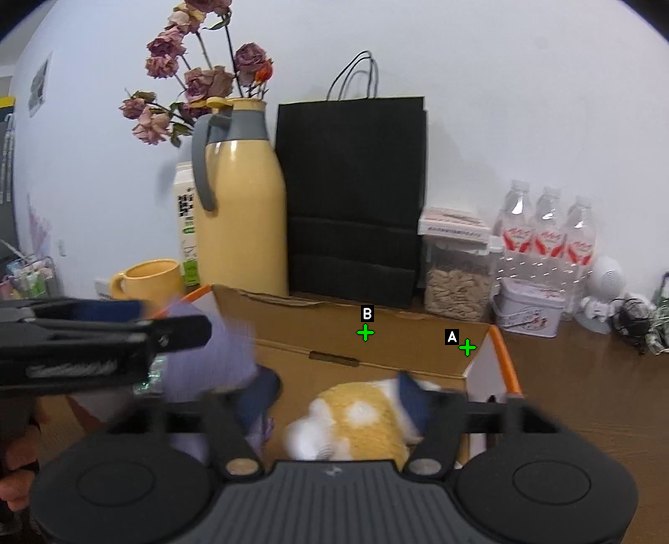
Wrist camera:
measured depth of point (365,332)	323 millimeters
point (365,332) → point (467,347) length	108 millimeters
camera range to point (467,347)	295 millimeters
